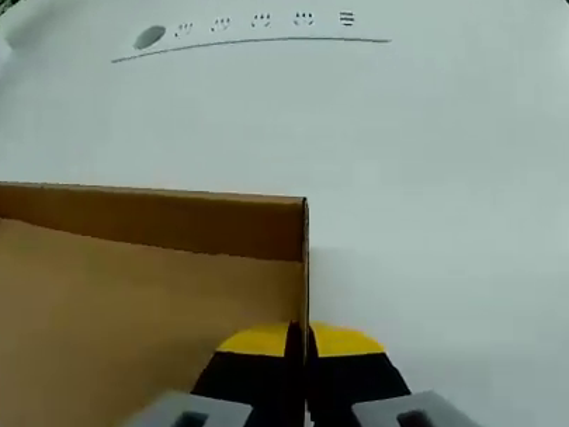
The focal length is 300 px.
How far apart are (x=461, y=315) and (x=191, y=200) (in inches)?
6.71

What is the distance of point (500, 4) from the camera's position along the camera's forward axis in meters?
0.242

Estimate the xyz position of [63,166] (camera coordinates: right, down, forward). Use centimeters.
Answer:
(-21.0, -4.0, 22.1)

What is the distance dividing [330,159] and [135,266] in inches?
5.66

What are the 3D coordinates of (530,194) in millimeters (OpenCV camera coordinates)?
(190, -10, 171)

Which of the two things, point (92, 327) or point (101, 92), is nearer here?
point (92, 327)

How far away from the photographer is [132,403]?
12.6cm

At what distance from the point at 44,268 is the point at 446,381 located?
0.954 ft

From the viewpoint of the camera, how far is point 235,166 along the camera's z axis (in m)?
0.201

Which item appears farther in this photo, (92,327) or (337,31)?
(337,31)

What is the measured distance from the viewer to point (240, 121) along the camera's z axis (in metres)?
0.212

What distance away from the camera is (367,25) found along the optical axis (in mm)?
235

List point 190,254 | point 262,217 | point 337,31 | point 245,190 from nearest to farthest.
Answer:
point 262,217 → point 190,254 → point 245,190 → point 337,31

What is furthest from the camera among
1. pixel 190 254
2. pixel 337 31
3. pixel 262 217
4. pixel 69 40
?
pixel 69 40

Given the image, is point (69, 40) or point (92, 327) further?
point (69, 40)

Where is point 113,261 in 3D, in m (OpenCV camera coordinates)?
(-0.109, 0.033, 0.165)

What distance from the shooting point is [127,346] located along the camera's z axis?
0.142 meters

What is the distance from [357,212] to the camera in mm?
183

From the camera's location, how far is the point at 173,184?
20.2cm

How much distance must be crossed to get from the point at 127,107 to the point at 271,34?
0.152 meters

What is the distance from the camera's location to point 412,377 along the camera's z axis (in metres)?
0.148

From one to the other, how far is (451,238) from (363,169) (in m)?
0.076
